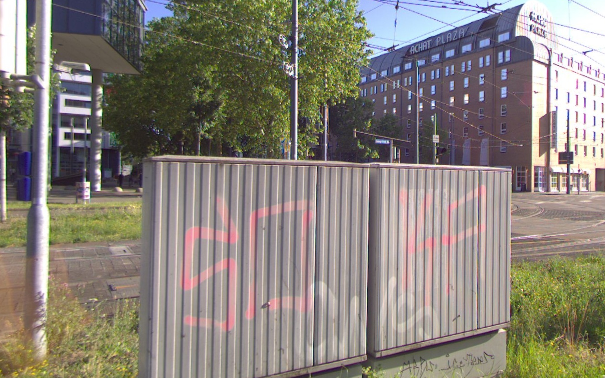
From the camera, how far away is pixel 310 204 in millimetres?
2348

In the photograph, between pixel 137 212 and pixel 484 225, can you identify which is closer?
pixel 484 225

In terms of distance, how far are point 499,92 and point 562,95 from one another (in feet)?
37.5

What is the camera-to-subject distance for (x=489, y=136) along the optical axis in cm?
6897

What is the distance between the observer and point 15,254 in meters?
9.24

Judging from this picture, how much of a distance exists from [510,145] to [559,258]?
212 ft

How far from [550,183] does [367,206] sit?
7557cm

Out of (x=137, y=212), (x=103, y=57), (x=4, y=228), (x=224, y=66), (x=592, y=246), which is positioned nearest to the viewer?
(x=592, y=246)

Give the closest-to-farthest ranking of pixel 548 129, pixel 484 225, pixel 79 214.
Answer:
pixel 484 225 → pixel 79 214 → pixel 548 129

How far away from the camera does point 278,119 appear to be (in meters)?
33.2

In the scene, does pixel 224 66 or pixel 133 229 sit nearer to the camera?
pixel 133 229

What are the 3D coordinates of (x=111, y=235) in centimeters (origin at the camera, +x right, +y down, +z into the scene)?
(-465, 109, 1164)

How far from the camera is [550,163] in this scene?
66.3m

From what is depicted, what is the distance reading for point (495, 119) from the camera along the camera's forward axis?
67841 mm

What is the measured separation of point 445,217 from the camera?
8.97 ft

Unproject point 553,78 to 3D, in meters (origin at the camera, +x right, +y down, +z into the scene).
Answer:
(40.38, -17.00, 66.52)

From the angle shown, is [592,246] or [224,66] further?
[224,66]

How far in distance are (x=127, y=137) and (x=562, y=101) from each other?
222 feet

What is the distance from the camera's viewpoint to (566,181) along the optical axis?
218 ft

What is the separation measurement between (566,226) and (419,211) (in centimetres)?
1392

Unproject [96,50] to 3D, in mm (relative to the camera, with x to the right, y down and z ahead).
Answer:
(-14923, -9803, 33981)

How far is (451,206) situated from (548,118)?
74.0 m

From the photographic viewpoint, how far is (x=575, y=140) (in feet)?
235
